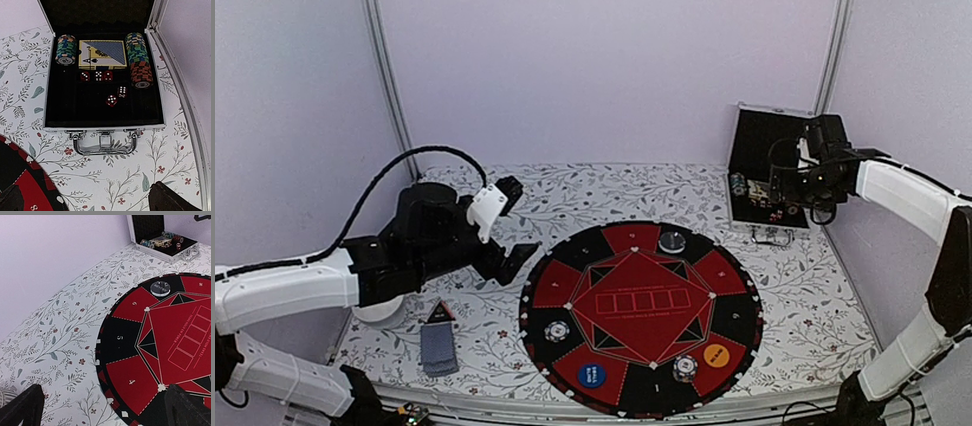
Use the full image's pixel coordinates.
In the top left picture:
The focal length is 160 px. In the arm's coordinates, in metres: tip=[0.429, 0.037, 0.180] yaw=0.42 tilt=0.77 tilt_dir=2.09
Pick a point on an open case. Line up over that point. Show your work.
Open case: pixel (104, 126)
Going straight down, the gripper lands at: (96, 175)
Error right in the image ≈ 0.017 m
Error up in the image ≈ 0.076 m
Image right, in the arm's axes = (cos(yaw), sin(yaw)) = (cos(0.42), sin(0.42)) = (0.913, 0.408)
Image up, in the arm's axes = (-sin(yaw), cos(yaw)) = (-0.408, 0.913)
Move = error right × image right + error up × image up = 0.017 × (0.913, 0.408) + 0.076 × (-0.408, 0.913) = (-0.015, 0.076) m
Target = tip + move = (0.429, 0.037) + (-0.015, 0.076) = (0.414, 0.113) m
Length of the move = √((-0.015)² + 0.076²) = 0.077 m
Lined up already (within 0.02 m)? 0.077 ≥ 0.02, so no
